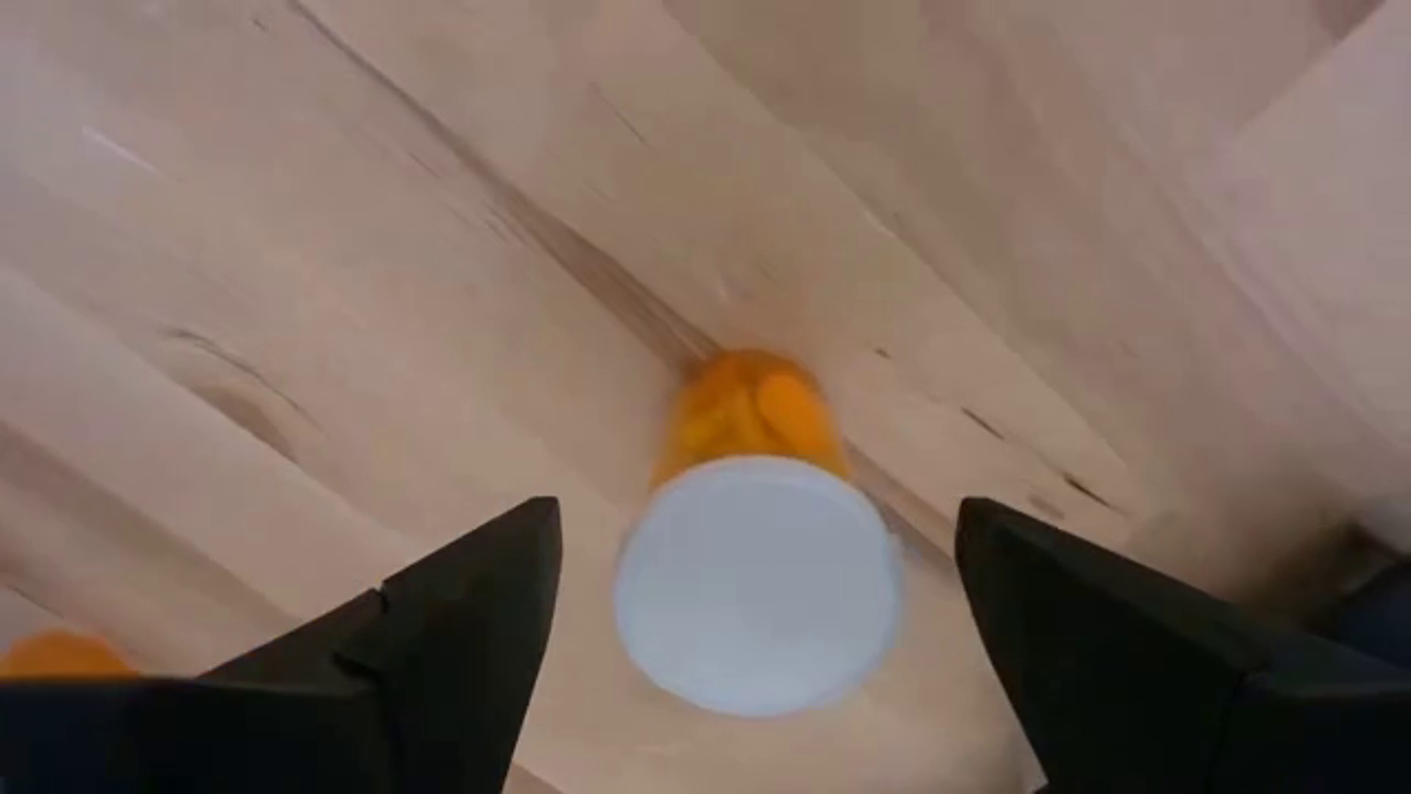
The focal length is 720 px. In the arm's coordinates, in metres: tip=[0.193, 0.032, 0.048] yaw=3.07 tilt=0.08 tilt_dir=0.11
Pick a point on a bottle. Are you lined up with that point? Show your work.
Bottle: pixel (757, 567)
Spot straight below the gripper: (768, 523)
Error right in the picture ≈ -0.001 m
Error up in the picture ≈ -0.007 m
Picture right, in the arm's axes = (cos(yaw), sin(yaw)) = (cos(3.07), sin(3.07)) = (-0.997, 0.072)
Picture up, in the arm's axes = (-sin(yaw), cos(yaw)) = (-0.072, -0.997)
Move = error right × picture right + error up × picture up = -0.001 × (-0.997, 0.072) + (-0.007) × (-0.072, -0.997) = (0.002, 0.007) m
Target = tip + move = (0.193, 0.032) + (0.002, 0.007) = (0.195, 0.039) m
Length of the move = √(0.002² + 0.007²) = 0.007 m
Lined up (within 0.02 m)? 0.007 < 0.02, so yes
